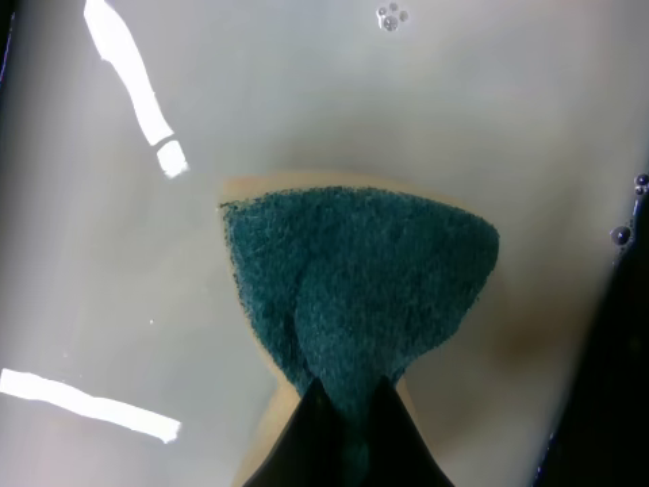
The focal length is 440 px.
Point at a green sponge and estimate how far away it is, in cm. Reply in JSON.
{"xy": [363, 261], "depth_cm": 9.8}
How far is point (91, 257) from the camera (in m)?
0.116
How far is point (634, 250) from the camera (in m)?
0.123
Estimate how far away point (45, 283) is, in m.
0.116
